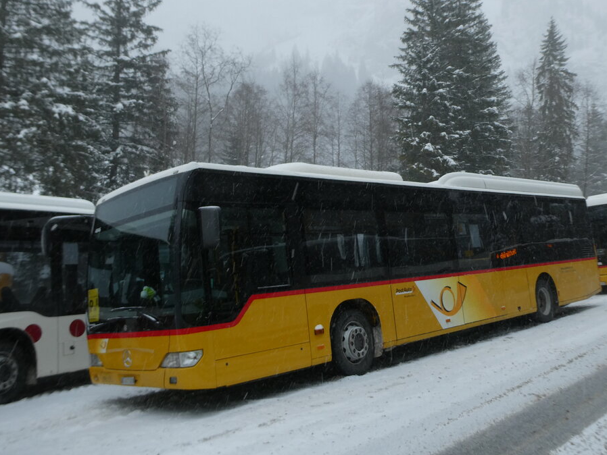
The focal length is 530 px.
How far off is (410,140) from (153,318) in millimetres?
22263

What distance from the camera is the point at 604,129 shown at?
56863 millimetres

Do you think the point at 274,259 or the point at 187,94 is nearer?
the point at 274,259

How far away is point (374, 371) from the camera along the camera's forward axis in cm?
800

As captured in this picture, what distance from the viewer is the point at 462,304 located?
960cm

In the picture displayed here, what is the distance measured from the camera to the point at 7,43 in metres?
19.6

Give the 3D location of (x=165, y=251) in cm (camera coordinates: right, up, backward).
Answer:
(-160, -28, -634)

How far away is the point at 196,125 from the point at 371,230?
83.3 ft

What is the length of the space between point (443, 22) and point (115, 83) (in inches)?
681

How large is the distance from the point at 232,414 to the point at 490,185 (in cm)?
758

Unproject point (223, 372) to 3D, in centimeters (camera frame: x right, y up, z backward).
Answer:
(-93, -168, -628)

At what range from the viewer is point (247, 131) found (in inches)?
1465

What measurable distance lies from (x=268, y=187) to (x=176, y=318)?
2150 mm

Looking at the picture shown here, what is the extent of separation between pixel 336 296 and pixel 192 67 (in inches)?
976

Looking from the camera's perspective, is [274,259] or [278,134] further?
[278,134]

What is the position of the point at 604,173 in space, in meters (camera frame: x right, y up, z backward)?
(31.31, 5.66, -53.23)

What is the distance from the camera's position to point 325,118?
4225cm

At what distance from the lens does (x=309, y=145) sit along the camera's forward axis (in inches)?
1523

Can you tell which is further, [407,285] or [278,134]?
[278,134]

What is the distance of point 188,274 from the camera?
6230 mm

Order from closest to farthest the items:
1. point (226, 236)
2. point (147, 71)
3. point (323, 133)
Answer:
point (226, 236) < point (147, 71) < point (323, 133)

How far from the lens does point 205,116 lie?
36.4 meters

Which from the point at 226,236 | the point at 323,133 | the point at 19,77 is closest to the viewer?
the point at 226,236
